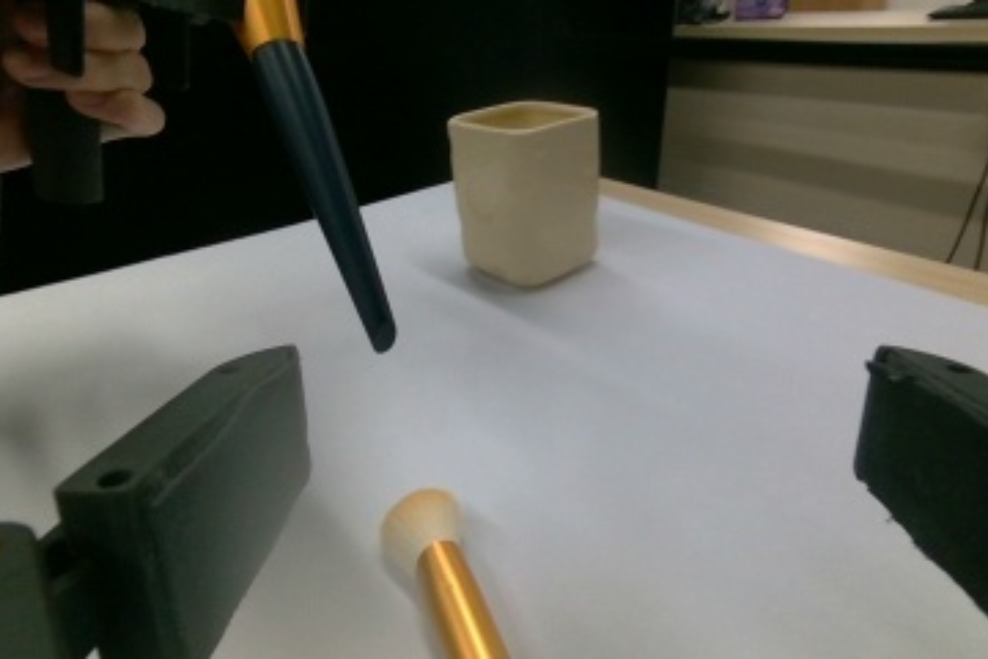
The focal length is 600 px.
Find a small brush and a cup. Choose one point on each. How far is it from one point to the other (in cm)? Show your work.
Small brush: at (421, 520), depth: about 20.9 cm
Cup: at (522, 144), depth: about 35.8 cm
Gap across the image: about 18.2 cm
Depth gap = 35.8 - 20.9 = 14.9 cm
Total distance = sqrt(gap across the image^2 + depth gap^2) = sqrt(18.2^2 + 14.9^2) = 23.5 cm
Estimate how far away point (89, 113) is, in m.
0.236
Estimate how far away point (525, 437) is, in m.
0.280
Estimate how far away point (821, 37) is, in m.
1.057
